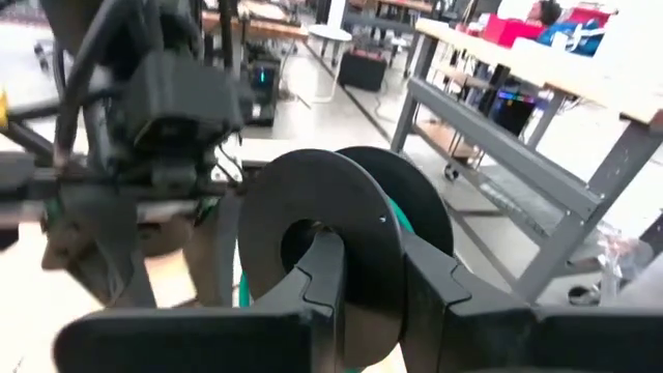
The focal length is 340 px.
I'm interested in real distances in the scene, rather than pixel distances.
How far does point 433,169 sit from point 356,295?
8.881ft

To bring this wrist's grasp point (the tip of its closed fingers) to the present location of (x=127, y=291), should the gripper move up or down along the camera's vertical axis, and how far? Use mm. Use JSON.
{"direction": "down", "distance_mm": 30}

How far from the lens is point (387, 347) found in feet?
0.295

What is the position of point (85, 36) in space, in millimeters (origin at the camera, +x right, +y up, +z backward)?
(-128, 76, -172)

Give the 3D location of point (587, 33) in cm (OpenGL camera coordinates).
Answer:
(87.3, 50.8, -112.2)

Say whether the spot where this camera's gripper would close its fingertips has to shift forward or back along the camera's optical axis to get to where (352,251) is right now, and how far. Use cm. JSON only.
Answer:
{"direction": "back", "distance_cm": 1.7}

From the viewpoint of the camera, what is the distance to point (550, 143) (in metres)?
3.398

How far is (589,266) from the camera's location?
1.247 m

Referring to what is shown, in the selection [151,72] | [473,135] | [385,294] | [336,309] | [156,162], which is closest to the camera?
[336,309]

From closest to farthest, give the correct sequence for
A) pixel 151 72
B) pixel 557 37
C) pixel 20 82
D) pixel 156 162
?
pixel 151 72 → pixel 156 162 → pixel 557 37 → pixel 20 82

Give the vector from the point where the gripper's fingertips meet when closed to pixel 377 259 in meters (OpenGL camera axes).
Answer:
(0.002, -0.001, 0.022)

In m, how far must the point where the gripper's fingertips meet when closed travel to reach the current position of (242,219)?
0.043

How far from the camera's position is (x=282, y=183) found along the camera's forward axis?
10.5 cm

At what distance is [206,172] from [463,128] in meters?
1.538

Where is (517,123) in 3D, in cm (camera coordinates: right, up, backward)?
(172.4, 55.2, -306.4)

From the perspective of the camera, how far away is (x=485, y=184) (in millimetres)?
1480

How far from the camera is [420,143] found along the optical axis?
3069mm

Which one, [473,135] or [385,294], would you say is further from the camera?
[473,135]

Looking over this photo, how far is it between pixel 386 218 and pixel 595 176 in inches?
48.95

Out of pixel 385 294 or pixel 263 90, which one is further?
pixel 263 90

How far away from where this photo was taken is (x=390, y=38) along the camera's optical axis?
499.0cm

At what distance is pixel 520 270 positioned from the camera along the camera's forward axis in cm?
179.3

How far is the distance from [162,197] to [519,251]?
2156 millimetres

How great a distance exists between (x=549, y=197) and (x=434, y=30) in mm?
1023

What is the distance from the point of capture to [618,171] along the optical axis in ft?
3.175

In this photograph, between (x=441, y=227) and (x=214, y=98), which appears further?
(x=214, y=98)

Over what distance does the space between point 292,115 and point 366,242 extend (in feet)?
9.971
